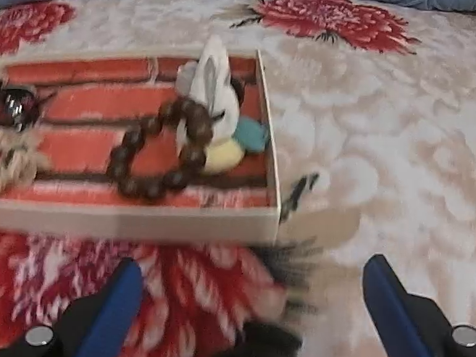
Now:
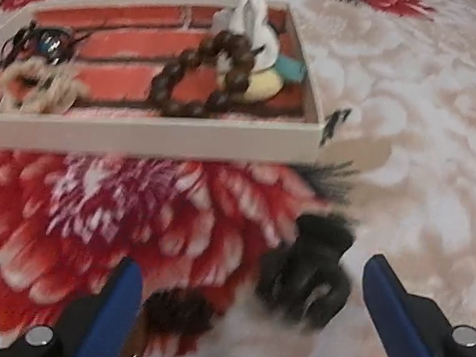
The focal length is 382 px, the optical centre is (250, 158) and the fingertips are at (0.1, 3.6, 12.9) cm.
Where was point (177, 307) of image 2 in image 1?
out of view
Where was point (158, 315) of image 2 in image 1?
out of view
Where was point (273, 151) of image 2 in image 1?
[230, 233]
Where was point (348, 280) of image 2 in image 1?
out of view
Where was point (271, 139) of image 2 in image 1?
[226, 223]
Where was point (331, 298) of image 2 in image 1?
out of view
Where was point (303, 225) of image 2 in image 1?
[250, 329]
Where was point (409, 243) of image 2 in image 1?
[368, 330]
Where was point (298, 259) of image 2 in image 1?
out of view
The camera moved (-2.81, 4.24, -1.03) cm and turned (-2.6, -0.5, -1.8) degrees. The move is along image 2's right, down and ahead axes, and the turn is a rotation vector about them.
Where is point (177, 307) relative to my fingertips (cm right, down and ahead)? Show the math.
Same point in image 1: out of view, so can't triangulate
Depth by eye ≈ 17.0 cm
Right of the camera ≈ -3.5 cm
Down from the camera ≈ 7.1 cm
From the fingertips = (right, down, depth) - fingertips = (-3.5, 7.1, 17.0) - (0.1, 3.6, 12.9) = (-3.6, 3.5, 4.1) cm
Would closing now pinch that exact spot? no
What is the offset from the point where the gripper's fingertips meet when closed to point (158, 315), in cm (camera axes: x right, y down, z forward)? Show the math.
Same point in image 1: out of view, so can't triangulate
Depth by eye ≈ 16.9 cm
Right of the camera ≈ -4.5 cm
Down from the camera ≈ 7.6 cm
From the fingertips = (right, down, depth) - fingertips = (-4.5, 7.6, 16.9) - (0.1, 3.6, 12.9) = (-4.6, 4.0, 4.0) cm
Would closing now pinch that exact spot? no
